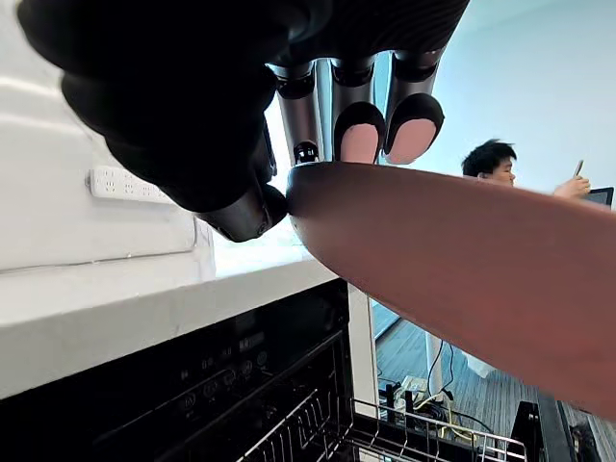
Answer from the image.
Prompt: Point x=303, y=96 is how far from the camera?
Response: The camera is 4.6 inches from point x=303, y=96.

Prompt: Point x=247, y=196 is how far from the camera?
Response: The camera is 3.3 inches from point x=247, y=196.

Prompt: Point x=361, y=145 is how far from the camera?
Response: The camera is 4.6 inches from point x=361, y=145.

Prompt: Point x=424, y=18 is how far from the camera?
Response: The camera is 2.6 inches from point x=424, y=18.

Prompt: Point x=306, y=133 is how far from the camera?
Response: The camera is 4.9 inches from point x=306, y=133.

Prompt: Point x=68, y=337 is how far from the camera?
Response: The camera is 6.4 inches from point x=68, y=337.

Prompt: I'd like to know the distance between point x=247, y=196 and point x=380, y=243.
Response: Estimated: 1.5 inches.

